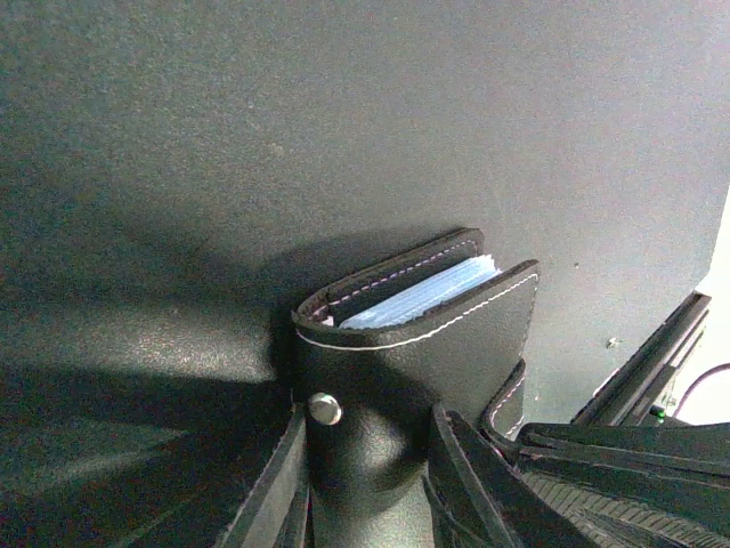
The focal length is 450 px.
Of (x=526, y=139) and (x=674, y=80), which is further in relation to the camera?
(x=674, y=80)

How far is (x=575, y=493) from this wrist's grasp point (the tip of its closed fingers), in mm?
51

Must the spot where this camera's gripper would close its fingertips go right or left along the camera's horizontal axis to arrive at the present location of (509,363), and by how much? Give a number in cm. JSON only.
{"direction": "right", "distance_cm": 3.9}

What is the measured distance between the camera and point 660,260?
31.7 cm

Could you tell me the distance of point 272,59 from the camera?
76 mm

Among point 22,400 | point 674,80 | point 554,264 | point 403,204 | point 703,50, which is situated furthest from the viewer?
point 703,50

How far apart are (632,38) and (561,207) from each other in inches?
3.33

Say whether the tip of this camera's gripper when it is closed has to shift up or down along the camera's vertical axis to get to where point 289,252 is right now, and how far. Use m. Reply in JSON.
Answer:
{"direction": "up", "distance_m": 0.038}

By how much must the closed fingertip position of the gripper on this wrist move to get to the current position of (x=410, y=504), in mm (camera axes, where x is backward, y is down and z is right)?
(-3, 17, 9)

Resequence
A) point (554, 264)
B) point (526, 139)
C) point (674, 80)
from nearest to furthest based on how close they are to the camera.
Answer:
point (526, 139)
point (554, 264)
point (674, 80)

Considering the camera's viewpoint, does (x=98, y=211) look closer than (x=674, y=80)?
Yes

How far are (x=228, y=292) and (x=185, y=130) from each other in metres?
0.028

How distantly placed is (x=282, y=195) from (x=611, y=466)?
91 mm

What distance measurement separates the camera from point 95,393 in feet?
0.223

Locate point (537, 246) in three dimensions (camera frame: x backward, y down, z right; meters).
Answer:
(-0.167, -0.012, 0.064)

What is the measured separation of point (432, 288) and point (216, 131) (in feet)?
0.191

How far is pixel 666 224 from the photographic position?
0.307m

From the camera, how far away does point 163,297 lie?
7.2 cm

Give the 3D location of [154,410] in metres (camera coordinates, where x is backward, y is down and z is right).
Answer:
(-0.075, 0.022, -0.036)

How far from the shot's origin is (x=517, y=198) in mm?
147

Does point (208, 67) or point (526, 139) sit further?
point (526, 139)

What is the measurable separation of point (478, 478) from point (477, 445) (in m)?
0.011

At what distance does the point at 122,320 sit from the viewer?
68mm

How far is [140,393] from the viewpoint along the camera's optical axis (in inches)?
2.88

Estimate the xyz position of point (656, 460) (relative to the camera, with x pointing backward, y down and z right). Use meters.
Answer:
(-0.095, 0.039, 0.063)

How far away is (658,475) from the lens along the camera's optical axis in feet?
0.306
